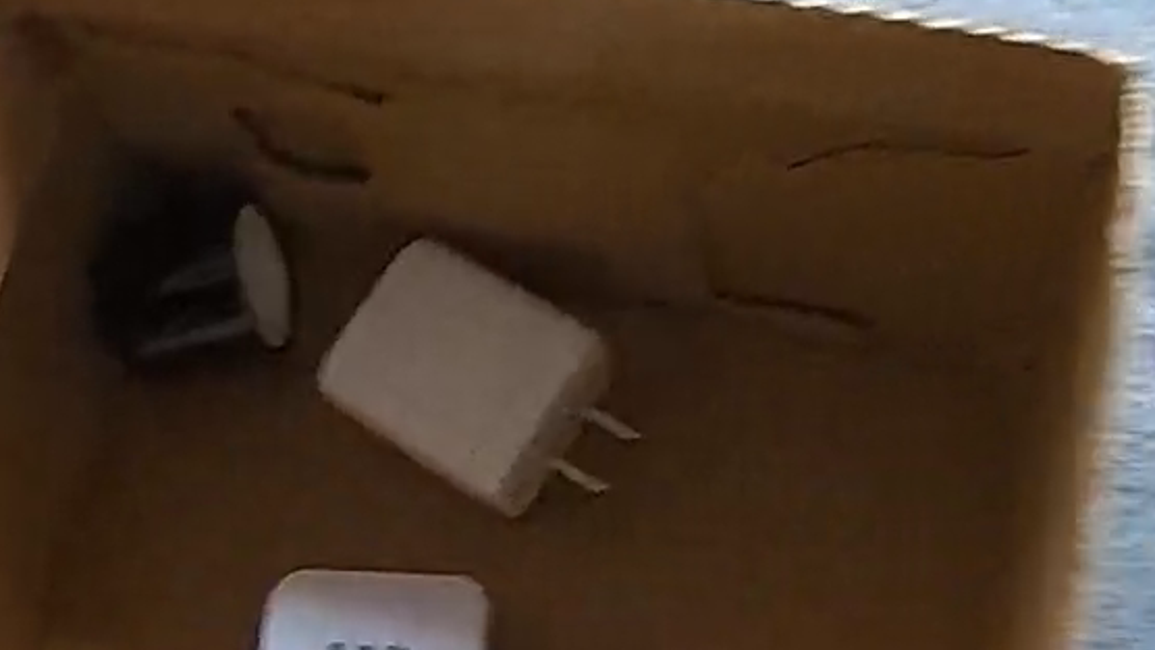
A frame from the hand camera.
In the frame, the white charger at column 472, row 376 relative to the cardboard box at column 842, row 246 is on the left.
Considering only the image's vertical axis, the way the cardboard box at column 842, row 246 lies from the white charger is up.
